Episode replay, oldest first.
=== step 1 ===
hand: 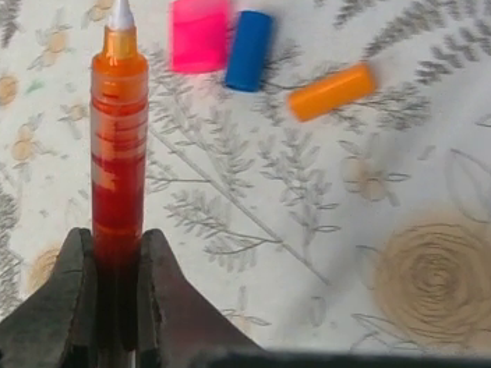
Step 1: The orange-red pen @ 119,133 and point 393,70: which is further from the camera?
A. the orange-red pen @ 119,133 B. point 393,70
B
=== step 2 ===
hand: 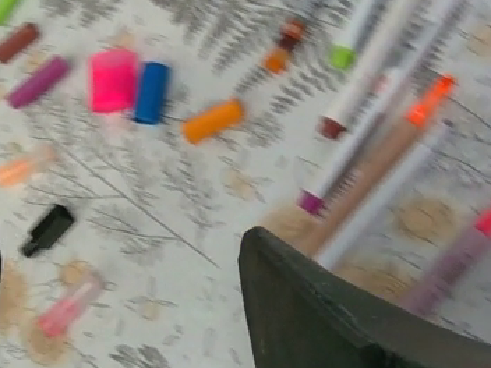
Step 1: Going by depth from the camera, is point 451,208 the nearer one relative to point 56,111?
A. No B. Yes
B
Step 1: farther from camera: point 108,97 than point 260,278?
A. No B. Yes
A
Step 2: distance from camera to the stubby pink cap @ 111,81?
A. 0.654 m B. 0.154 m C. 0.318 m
C
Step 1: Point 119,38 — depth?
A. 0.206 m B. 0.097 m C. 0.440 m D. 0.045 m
B
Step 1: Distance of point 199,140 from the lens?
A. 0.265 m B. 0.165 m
A
